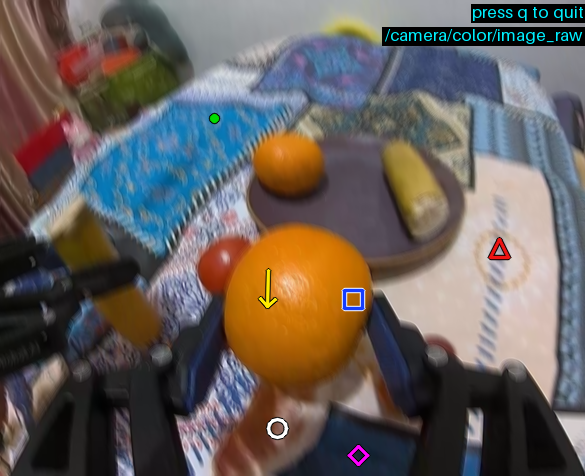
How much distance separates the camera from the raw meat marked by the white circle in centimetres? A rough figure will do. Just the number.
13

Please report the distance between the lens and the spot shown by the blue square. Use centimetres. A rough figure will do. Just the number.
10

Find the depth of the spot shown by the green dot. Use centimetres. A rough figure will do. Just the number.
38

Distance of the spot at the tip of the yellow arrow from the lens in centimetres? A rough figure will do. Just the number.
9

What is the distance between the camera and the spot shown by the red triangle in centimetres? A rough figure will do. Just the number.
19

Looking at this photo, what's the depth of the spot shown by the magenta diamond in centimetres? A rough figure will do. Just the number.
12

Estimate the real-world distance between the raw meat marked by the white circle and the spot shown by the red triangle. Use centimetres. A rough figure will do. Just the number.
21

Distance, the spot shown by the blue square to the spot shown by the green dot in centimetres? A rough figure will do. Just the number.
37

